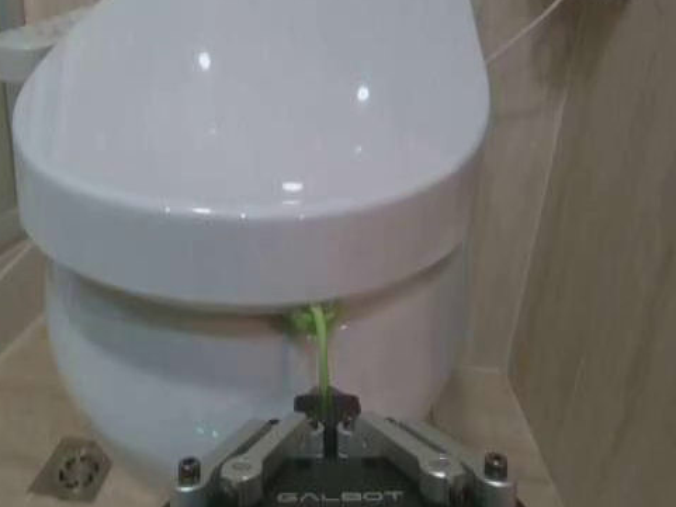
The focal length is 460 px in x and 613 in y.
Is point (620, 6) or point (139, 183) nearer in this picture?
point (139, 183)

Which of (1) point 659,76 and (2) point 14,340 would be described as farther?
(2) point 14,340

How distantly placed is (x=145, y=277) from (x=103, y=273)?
2.2 cm

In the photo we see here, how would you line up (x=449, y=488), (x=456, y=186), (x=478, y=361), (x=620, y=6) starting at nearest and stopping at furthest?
(x=449, y=488), (x=456, y=186), (x=620, y=6), (x=478, y=361)

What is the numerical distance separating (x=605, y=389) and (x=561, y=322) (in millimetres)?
155

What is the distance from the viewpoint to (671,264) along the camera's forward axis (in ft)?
1.875

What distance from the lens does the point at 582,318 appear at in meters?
0.754

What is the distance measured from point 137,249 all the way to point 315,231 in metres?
0.077

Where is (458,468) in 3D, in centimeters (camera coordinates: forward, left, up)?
(12.4, -3.3, -4.4)

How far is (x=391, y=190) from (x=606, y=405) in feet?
1.984

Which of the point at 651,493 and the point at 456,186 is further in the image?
the point at 651,493

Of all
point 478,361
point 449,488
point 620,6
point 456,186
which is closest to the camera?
point 449,488

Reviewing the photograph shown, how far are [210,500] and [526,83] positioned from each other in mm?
847

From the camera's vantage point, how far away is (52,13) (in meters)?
0.822

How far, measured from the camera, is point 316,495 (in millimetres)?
122

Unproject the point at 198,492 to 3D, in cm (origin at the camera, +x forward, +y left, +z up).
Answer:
(11.2, 3.5, -4.6)

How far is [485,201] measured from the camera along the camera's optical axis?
0.882 metres

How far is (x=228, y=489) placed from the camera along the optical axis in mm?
115

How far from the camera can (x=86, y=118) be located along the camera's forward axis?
0.828 ft

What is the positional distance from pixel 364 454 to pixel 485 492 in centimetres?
4.7

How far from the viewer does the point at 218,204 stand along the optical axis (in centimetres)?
18.7

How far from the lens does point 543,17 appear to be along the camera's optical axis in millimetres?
790

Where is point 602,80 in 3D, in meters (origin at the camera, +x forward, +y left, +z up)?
(0.767, -0.429, 0.210)
